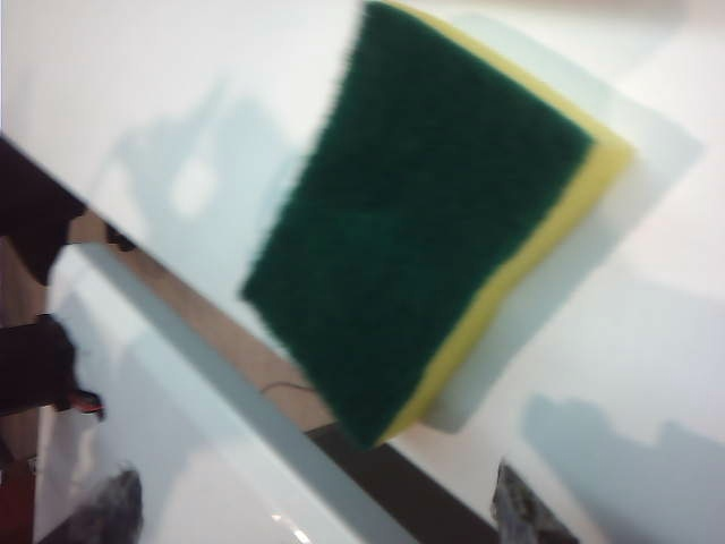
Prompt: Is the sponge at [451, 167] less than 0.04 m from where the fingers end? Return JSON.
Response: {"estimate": false}

